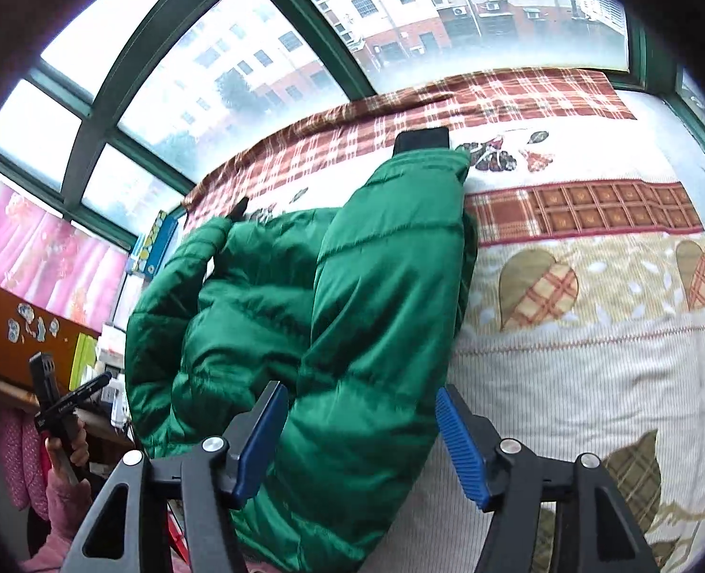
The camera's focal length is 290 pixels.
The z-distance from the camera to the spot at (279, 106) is 53.5 cm.
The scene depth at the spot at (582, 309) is 20.2 cm.
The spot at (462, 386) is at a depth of 23.4 cm.
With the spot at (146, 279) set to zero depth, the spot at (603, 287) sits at -61.0 cm.
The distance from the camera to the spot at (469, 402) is 22.4 cm.
